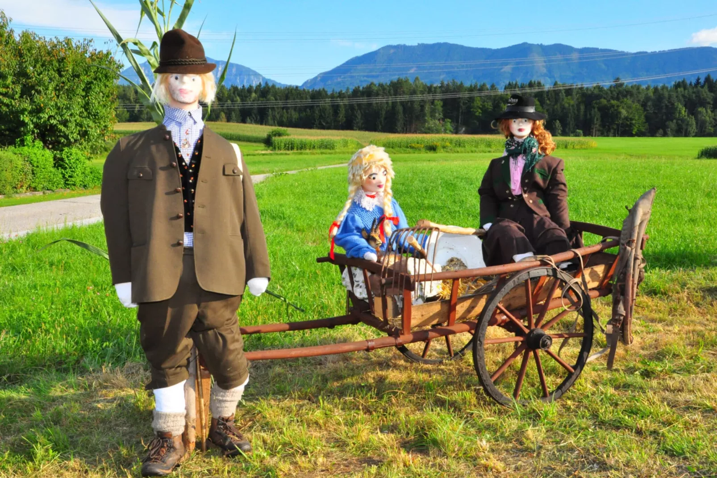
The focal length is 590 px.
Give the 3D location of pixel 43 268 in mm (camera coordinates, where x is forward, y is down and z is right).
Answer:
(6895, 344, -3709)

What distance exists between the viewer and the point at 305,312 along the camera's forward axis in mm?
5180

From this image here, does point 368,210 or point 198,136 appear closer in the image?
point 198,136

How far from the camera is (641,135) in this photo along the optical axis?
252 feet

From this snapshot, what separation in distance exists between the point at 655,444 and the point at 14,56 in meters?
20.9

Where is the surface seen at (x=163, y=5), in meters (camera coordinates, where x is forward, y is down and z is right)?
(3.48, -1.39, -1.16)

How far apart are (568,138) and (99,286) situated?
5702cm

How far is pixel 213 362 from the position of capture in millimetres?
2906

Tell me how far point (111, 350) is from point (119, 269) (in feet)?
6.53

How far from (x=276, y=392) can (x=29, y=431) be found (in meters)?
1.43

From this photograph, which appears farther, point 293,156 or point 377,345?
point 293,156

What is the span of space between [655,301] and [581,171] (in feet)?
56.5

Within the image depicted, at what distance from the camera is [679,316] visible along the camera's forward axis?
5.15 meters

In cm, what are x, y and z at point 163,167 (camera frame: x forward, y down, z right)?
(271, -33, -90)

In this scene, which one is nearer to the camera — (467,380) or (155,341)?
(155,341)

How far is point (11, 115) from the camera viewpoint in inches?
740

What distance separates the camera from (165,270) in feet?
8.70

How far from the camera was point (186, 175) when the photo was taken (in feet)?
9.15

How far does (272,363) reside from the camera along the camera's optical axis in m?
4.37

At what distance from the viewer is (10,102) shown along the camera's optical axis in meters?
18.3

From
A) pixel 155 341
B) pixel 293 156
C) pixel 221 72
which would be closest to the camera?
pixel 155 341

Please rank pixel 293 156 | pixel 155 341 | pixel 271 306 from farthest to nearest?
pixel 293 156
pixel 271 306
pixel 155 341

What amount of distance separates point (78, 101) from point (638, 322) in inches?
767
